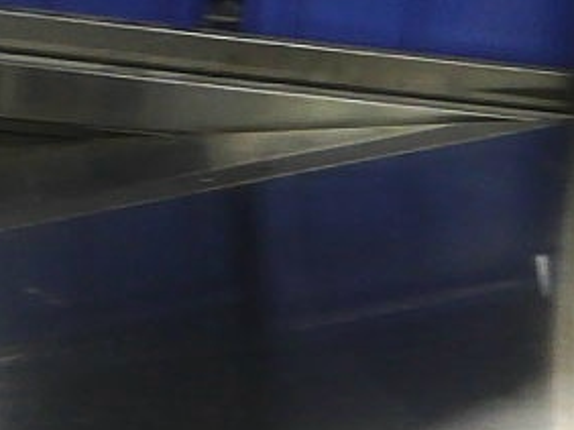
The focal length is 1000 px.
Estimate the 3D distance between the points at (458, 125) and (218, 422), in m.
0.497
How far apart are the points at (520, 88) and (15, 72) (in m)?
0.382
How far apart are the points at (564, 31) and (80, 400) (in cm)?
58.2
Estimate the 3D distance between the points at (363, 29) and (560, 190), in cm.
21.7
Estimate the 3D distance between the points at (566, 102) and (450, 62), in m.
0.098
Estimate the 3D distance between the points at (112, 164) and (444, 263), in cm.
30.3
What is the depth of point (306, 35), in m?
0.785
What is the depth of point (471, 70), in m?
0.785
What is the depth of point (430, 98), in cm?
79.1
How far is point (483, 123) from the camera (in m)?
0.797
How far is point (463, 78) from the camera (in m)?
0.785
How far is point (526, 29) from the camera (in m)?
0.810
